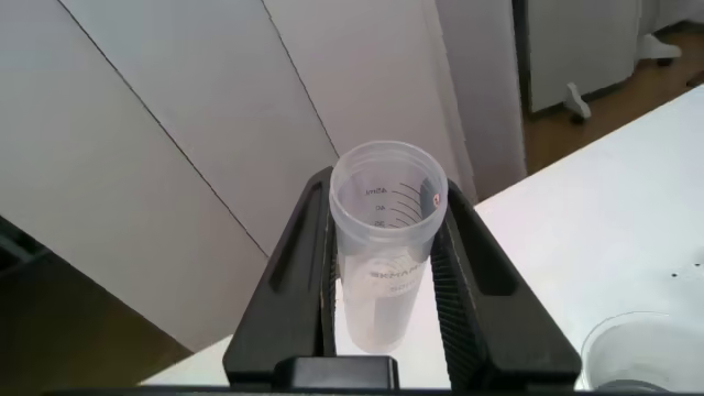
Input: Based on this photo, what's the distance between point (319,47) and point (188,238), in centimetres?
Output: 70
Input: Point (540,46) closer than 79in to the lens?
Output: Yes
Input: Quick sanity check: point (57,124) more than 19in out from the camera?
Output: Yes
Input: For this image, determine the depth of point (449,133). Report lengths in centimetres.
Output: 93
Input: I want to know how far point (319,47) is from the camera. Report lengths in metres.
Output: 0.92
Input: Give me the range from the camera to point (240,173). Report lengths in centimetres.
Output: 111
